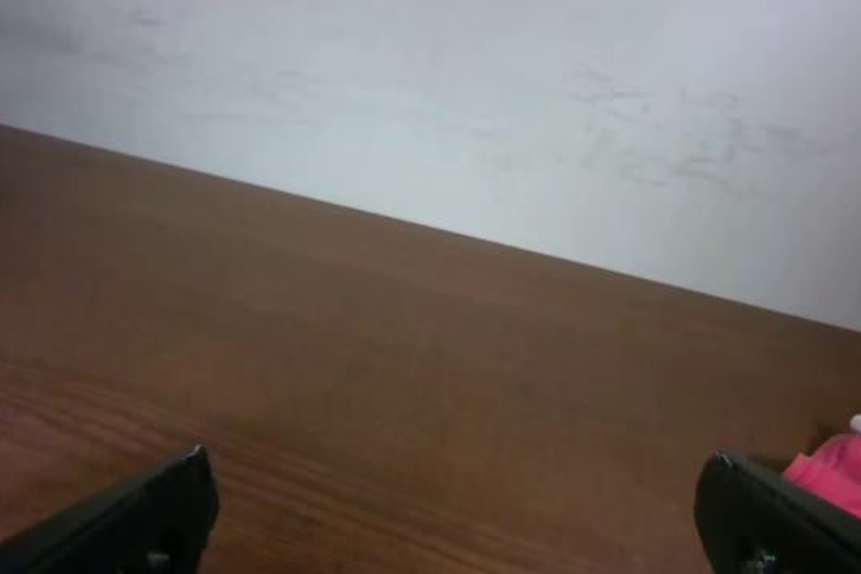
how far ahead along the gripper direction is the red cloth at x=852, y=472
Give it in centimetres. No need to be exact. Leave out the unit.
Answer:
20
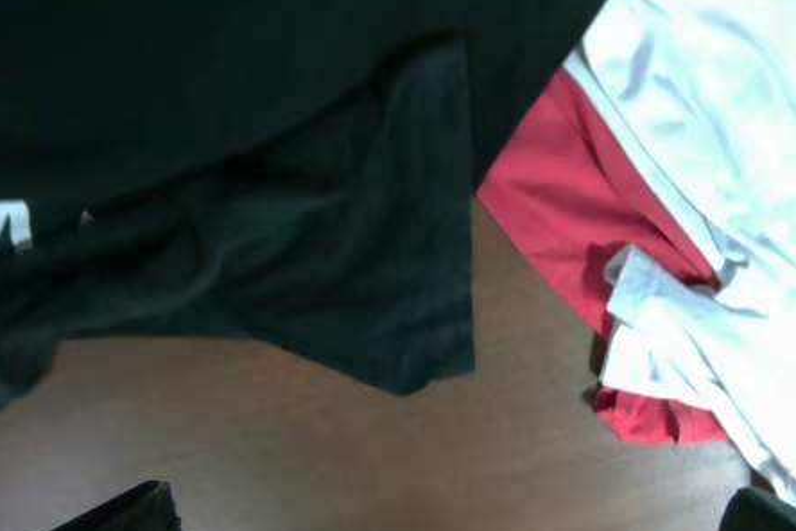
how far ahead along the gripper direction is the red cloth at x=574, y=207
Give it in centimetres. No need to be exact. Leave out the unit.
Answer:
24
